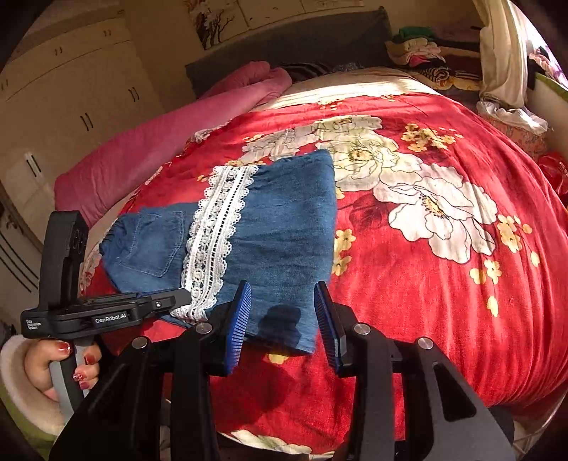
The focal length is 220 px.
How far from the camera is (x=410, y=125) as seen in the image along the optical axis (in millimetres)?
310

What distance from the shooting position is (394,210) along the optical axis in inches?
7.75

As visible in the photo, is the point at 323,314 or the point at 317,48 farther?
the point at 317,48

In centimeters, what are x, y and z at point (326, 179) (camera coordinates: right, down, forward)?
(4.7, -5.7, 22.6)

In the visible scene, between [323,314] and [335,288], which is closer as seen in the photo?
[323,314]

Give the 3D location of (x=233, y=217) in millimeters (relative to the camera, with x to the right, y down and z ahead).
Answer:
(-53, -16, 229)

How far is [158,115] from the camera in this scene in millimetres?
2288

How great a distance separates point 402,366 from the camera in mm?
60

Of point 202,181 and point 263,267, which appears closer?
point 263,267

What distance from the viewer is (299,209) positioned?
0.697ft

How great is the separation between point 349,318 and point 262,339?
0.084 meters

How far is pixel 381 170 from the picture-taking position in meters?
0.247

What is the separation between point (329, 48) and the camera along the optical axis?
1.368 metres

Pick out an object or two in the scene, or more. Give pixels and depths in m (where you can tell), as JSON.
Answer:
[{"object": "pink blanket", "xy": [160, 142], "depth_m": 0.640}, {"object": "lace", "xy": [217, 227]}, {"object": "pants", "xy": [284, 227], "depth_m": 0.202}]

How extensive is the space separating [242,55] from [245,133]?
186.6 centimetres

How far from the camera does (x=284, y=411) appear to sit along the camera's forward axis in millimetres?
119

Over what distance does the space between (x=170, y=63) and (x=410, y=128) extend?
2926 millimetres

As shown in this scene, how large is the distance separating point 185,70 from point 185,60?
5.62 inches
